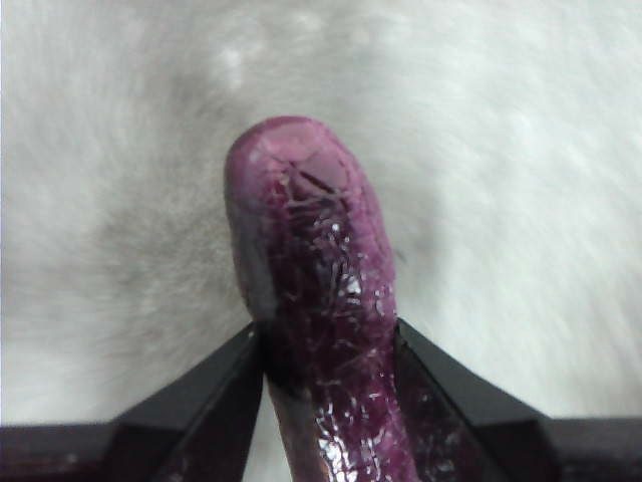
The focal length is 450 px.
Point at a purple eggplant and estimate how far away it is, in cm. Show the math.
Position in the image: (313, 253)
Edge pixels: (251, 313), (392, 292)
Span in the image = sqrt((392 - 251)^2 + (313 - 292)^2) = 143 px
Real span: about 3.9 cm
Depth = focal length * real span / span in the image = 450 * 3.9 / 143 = 12.3 cm
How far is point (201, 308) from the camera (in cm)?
15.6
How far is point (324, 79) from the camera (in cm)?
17.4
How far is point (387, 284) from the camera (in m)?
0.13
